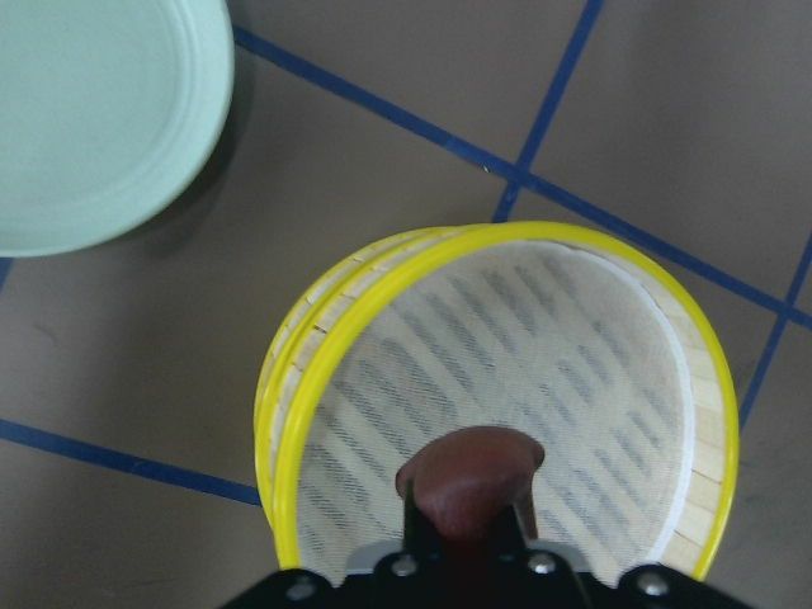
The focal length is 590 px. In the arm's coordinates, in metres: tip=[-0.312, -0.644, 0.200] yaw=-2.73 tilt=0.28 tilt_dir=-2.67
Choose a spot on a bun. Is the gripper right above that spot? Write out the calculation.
Bun: at (470, 480)
Going straight down, the gripper lands at: (373, 415)
Error right in the picture ≈ -0.003 m
Error up in the picture ≈ 0.018 m (as if seen from straight overhead; perspective puts the point's pixel below the landing spot)
Picture right, in the arm's axes = (cos(yaw), sin(yaw)) = (cos(-2.73), sin(-2.73)) = (-0.916, -0.400)
Picture up, in the arm's axes = (-sin(yaw), cos(yaw)) = (0.400, -0.916)
Move = error right * picture right + error up * picture up = -0.003 * (-0.916, -0.400) + 0.018 * (0.400, -0.916) = (0.010, -0.015) m
Target = tip + move = (-0.312, -0.644) + (0.010, -0.015) = (-0.302, -0.659) m
Length of the move = sqrt(0.010^2 + (-0.015)^2) = 0.018 m
Lined up (within 0.02 m)? 0.018 < 0.02, so yes
